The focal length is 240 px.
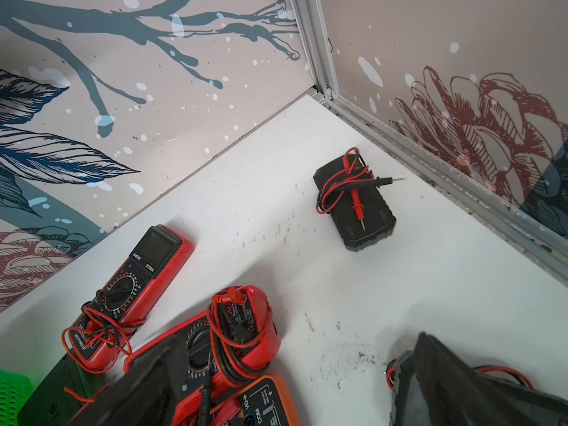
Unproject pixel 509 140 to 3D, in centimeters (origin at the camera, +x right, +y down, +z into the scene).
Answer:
(25.5, -7.7, 25.3)

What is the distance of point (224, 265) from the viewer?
1.181 feet

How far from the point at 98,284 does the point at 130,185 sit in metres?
0.190

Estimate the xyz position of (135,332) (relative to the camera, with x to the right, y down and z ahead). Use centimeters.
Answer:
(-21.3, 16.1, 35.9)

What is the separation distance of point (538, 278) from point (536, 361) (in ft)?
0.232

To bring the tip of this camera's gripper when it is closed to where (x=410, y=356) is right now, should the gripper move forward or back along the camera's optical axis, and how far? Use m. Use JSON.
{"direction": "forward", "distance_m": 0.088}

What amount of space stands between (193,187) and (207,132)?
0.122m

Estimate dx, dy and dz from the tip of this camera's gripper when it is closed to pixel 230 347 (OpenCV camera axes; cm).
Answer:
(-5.6, 6.8, 13.5)

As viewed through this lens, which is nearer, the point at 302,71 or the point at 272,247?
the point at 272,247

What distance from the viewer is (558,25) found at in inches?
6.69

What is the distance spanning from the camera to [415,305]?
0.793ft

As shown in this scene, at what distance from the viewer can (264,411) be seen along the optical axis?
0.220 meters

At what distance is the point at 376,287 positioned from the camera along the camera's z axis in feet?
0.870

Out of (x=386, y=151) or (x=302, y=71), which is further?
(x=302, y=71)

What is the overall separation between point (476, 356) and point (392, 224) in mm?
133

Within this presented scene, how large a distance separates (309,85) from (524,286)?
1.682 ft

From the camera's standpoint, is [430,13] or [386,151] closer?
[430,13]

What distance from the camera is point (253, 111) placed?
0.540 metres

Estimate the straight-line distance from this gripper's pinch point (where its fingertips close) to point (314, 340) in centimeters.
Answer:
18.8

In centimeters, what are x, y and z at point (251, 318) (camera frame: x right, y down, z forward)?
(-3.2, 9.9, 24.6)

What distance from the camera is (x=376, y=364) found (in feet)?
0.755

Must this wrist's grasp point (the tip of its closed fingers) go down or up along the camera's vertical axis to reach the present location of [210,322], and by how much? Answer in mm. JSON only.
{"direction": "down", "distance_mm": 52}

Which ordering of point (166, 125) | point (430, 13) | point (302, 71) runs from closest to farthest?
point (430, 13) → point (166, 125) → point (302, 71)

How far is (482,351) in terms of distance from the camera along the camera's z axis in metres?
0.204

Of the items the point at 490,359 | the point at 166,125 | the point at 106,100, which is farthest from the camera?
the point at 166,125

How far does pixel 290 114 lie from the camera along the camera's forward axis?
494 mm

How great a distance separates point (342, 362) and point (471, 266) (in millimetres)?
164
